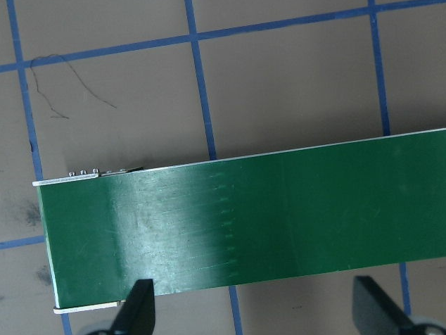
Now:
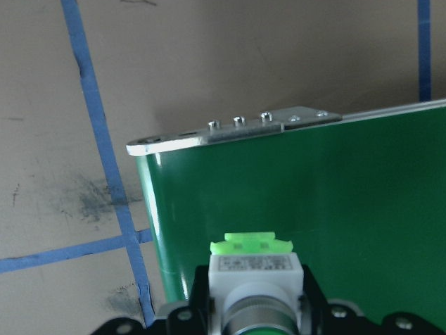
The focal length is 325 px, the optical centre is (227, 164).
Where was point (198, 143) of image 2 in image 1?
[60, 181]
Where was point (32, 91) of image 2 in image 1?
[9, 158]
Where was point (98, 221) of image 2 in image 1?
[34, 225]
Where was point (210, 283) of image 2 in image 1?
moved
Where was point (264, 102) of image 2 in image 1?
[123, 164]
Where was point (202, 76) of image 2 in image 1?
[90, 151]
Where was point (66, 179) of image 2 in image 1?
[21, 202]
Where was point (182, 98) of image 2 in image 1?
[80, 162]
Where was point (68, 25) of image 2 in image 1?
[28, 128]
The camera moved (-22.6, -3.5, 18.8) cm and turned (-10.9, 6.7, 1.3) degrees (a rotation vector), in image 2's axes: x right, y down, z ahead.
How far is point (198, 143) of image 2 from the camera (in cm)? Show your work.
Match in image 1: (60, 181)
Lens distortion: small
With the camera's turn undone = (60, 181) rotated by (10.9, -6.7, -1.3) degrees = (7, 122)
Parallax in x = 7 - 198 = -191 px
Pixels from centre = 7 - 227 = -220 px
Depth = (focal length * move right - pixels from centre * move ahead) / parallax = (325 * (-22.6) - (-220) * 18.8) / (-191) = (-7345 - (-4136)) / (-191) = -3209 / (-191) = 16.8 cm
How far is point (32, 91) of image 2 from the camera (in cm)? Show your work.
Match in image 1: (9, 158)
Lens distortion: small
With the camera's turn undone = (9, 158) rotated by (10.9, -6.7, -1.3) degrees = (-58, 98)
Parallax in x = -58 - 32 = -90 px
Pixels from centre = -58 - 227 = -285 px
Depth = (focal length * move right - pixels from centre * move ahead) / parallax = (325 * (-22.6) - (-285) * 18.8) / (-90) = (-7345 - (-5358)) / (-90) = -1987 / (-90) = 22.1 cm
